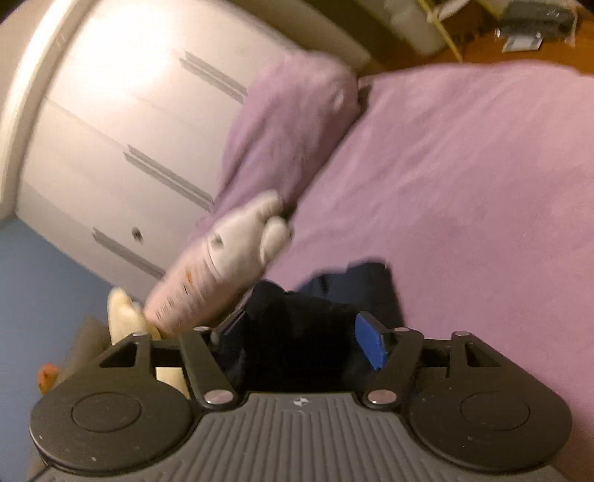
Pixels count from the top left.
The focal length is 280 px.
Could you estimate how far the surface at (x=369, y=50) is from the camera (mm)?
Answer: 2430 mm.
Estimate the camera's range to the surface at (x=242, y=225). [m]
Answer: 0.561 m.
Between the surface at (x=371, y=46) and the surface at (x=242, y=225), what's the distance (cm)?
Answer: 296.0 cm.
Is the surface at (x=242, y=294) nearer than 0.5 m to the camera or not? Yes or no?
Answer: No.
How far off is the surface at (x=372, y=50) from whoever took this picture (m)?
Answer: 2.392 m.
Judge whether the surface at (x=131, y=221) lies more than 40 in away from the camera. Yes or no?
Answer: Yes.
